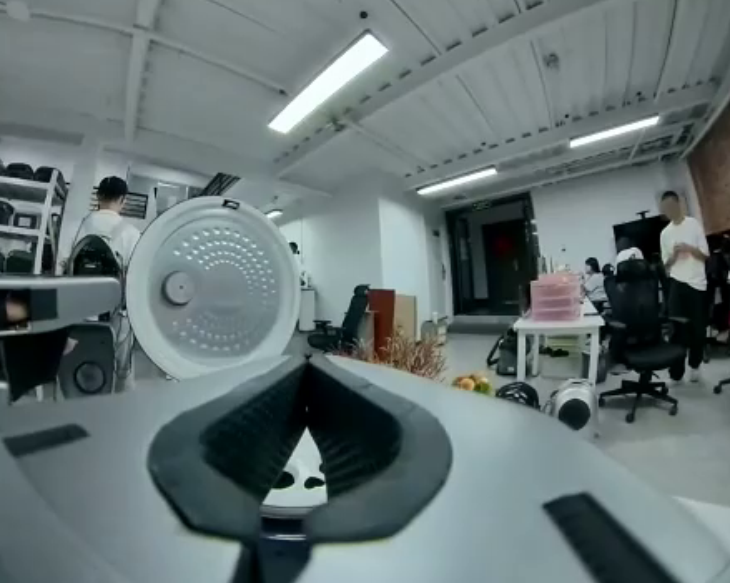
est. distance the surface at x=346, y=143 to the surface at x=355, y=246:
1.61m
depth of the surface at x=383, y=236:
3.68m
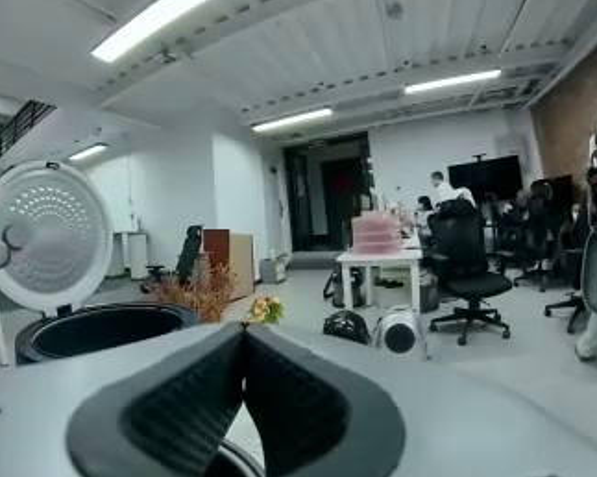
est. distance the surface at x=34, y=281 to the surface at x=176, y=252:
3.84m
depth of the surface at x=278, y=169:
5.25m
